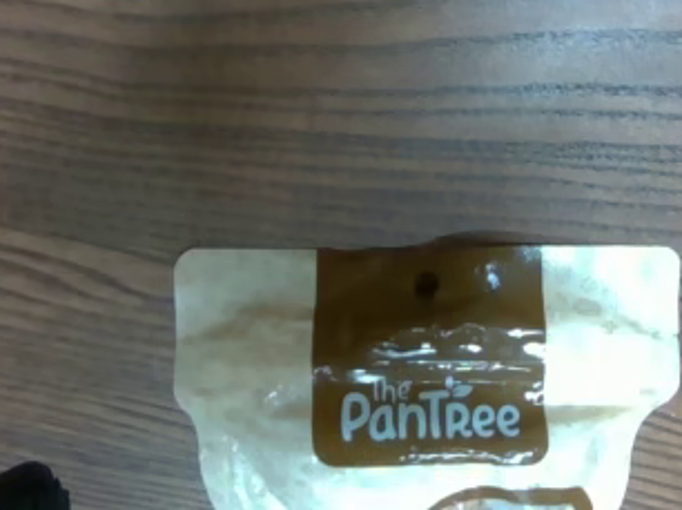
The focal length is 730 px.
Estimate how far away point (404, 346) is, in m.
0.213
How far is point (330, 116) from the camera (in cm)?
21.2
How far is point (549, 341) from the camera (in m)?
0.217
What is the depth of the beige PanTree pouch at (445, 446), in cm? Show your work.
Actual size ~ 13.8 cm
Opposite edges: (199, 446), (631, 446)
Size in pixels = 631 - 199 = 432 px
Depth = focal length * actual size / size in pixels = 730 * 13.8 / 432 = 23.3 cm
